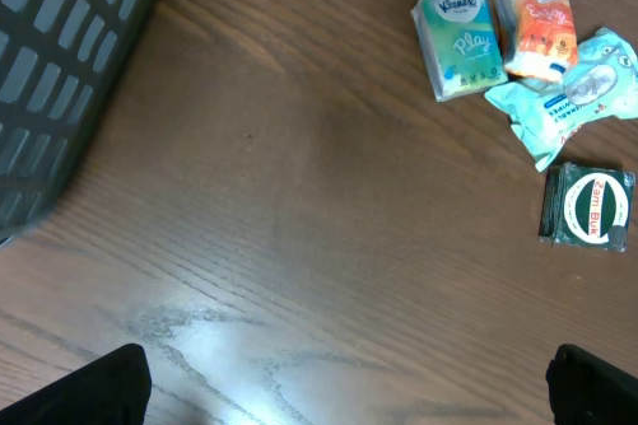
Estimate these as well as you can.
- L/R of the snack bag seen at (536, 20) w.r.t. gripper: right
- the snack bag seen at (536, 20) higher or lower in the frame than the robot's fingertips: higher
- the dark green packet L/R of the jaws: right
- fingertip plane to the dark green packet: 22.9 cm
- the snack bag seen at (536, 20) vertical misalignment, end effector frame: 7.3 cm up
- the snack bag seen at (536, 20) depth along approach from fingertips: 25.1 cm
